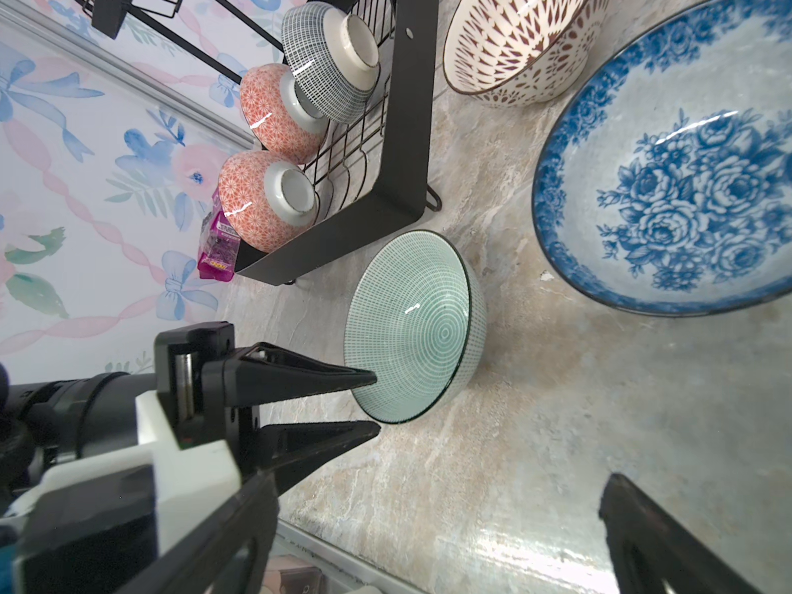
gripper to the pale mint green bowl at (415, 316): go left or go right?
left
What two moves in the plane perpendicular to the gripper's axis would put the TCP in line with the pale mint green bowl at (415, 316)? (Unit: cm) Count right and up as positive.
-2.4, -4.1
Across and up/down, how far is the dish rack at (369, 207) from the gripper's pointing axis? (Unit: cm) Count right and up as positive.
-6.2, 2.9
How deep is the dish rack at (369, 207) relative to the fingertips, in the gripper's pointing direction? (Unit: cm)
21.1
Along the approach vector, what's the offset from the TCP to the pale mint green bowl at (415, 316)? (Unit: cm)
17.0
